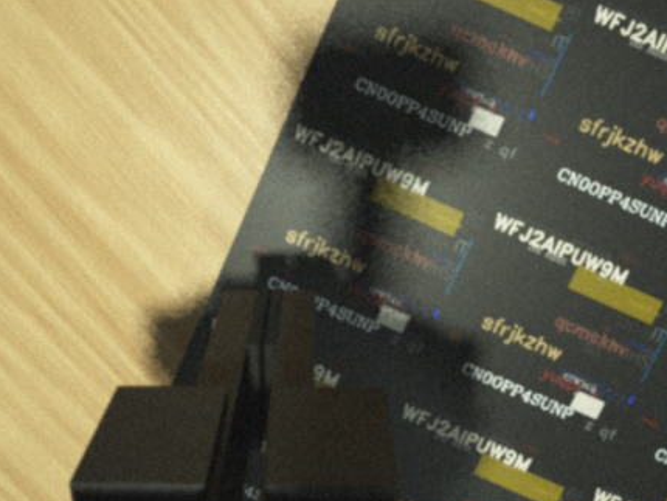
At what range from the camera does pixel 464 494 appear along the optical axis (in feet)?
0.687

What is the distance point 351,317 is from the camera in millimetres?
201

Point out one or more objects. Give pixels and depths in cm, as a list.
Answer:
- book [539, 193]: 19.3 cm

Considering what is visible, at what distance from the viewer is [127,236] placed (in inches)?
9.13

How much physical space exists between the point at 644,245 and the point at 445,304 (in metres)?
0.061

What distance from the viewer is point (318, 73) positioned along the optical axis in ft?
0.620

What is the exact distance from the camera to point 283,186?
0.195 meters

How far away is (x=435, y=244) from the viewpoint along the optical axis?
196 millimetres

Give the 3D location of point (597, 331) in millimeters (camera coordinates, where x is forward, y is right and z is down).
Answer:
(200, 80, 24)

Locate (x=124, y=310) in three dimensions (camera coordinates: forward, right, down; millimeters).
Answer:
(237, -76, 22)

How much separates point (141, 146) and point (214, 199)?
32 millimetres

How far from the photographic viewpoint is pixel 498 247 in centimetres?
19.6

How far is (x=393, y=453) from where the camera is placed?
8.9cm

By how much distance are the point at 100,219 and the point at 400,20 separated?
12.6cm
